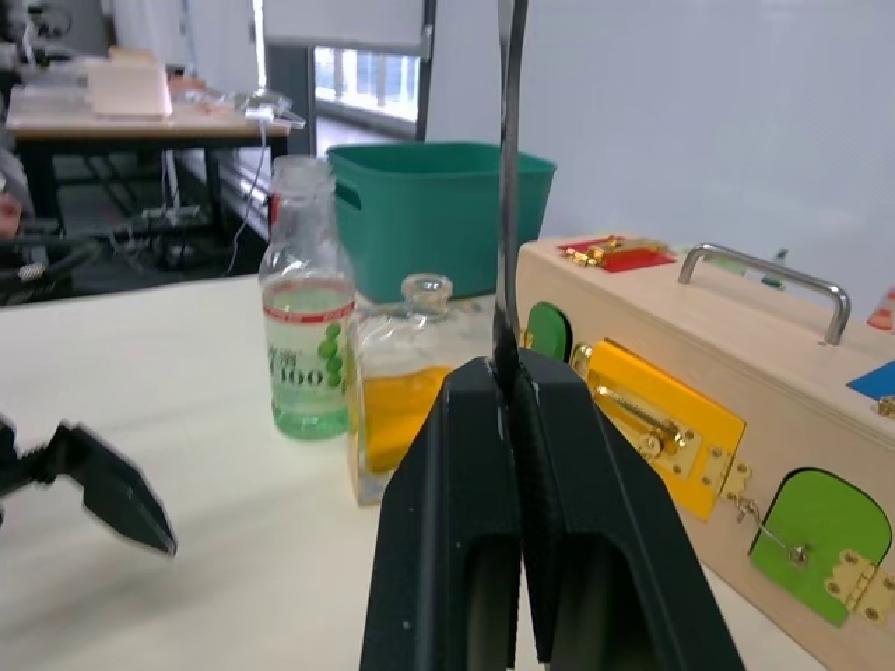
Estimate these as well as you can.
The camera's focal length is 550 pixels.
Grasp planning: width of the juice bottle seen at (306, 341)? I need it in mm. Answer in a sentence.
Measured across, the juice bottle seen at (306, 341) comes to 63 millimeters.
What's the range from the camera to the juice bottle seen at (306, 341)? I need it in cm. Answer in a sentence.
Relative to the camera, the juice bottle seen at (306, 341) sits at a depth of 37 centimeters.
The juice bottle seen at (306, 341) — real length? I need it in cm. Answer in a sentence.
At its longest, the juice bottle seen at (306, 341) measures roughly 20 centimeters.
